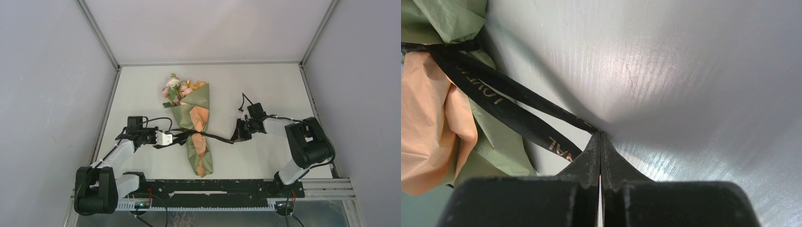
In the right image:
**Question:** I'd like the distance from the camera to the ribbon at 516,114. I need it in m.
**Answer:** Its depth is about 0.147m.

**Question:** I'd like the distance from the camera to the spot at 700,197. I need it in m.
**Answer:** Its depth is about 0.031m.

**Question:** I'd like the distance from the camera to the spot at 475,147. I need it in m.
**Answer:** Its depth is about 0.208m.

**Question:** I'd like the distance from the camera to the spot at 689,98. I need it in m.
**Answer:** Its depth is about 0.087m.

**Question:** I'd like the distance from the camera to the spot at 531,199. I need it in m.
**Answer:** Its depth is about 0.031m.

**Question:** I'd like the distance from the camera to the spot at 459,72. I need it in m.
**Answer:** Its depth is about 0.154m.

